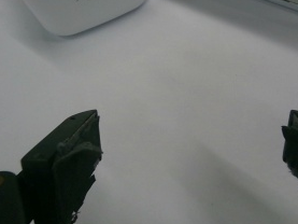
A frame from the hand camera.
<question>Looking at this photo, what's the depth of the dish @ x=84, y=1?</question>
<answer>19.4 centimetres.</answer>
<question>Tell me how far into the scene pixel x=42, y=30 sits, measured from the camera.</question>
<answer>23.4 centimetres.</answer>
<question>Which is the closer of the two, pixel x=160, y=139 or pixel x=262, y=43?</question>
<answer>Pixel x=160, y=139.</answer>
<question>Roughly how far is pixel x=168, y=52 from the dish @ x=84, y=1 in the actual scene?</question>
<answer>7.9 centimetres.</answer>
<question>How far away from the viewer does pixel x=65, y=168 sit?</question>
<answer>7.0 centimetres.</answer>
